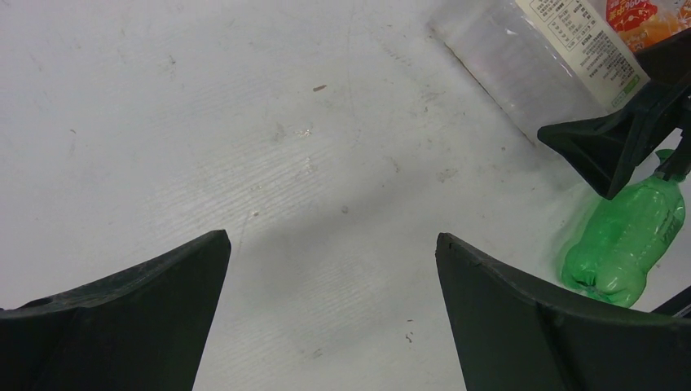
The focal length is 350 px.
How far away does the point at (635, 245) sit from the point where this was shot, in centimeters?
30.5
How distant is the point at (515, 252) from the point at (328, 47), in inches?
10.2
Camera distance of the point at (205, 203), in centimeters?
29.3
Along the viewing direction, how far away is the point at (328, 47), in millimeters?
315
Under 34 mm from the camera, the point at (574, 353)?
No.
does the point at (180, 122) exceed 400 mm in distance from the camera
No.
